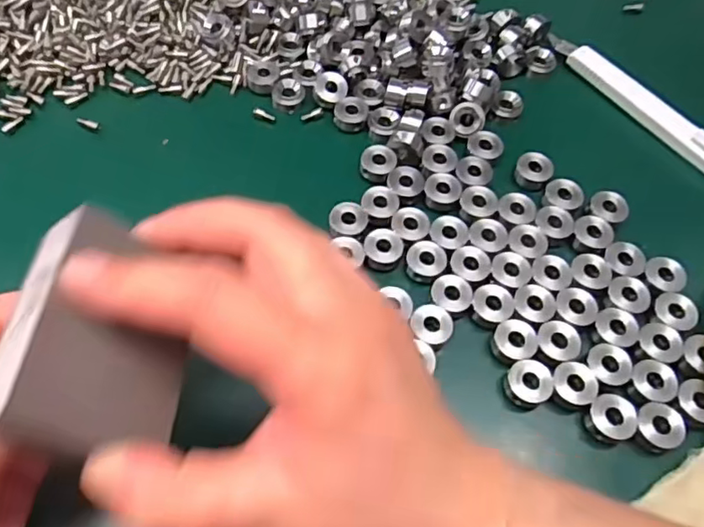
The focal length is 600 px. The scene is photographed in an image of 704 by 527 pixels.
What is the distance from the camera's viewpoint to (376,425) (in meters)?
0.164

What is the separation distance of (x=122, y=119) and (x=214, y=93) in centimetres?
5.7

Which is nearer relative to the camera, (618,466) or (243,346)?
(243,346)

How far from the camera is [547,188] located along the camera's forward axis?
1.086 feet

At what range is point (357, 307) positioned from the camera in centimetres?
18.2

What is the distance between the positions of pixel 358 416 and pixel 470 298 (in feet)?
0.472

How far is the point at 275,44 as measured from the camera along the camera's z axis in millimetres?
369

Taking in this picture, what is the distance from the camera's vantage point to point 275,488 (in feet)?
0.540

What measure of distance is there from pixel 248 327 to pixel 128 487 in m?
0.053

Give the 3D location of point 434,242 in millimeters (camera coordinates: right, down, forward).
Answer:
(41, -11, 305)

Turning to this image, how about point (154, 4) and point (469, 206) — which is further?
point (154, 4)

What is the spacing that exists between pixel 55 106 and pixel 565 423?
1.058ft

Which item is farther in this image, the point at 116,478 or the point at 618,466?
the point at 618,466

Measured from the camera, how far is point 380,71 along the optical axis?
1.175 feet

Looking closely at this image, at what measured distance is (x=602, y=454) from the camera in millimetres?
271

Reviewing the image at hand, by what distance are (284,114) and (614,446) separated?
0.242 meters

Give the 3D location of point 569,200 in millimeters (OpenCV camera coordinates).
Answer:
(116, -34, 328)

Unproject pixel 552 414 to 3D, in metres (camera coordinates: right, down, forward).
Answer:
(0.090, 0.069, 0.280)

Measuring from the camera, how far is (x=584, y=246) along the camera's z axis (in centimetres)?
31.9

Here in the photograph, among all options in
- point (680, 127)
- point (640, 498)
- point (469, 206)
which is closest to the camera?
point (640, 498)

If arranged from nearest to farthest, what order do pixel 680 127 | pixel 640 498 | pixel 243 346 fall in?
pixel 243 346 → pixel 640 498 → pixel 680 127

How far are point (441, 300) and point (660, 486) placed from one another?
118 mm

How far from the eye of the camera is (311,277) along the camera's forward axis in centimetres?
17.9
